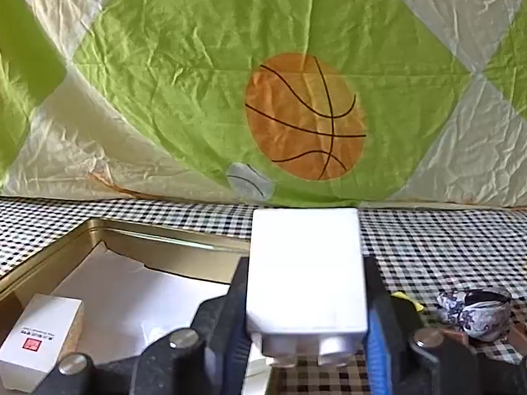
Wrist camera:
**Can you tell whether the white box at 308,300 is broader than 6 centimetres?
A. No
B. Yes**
A

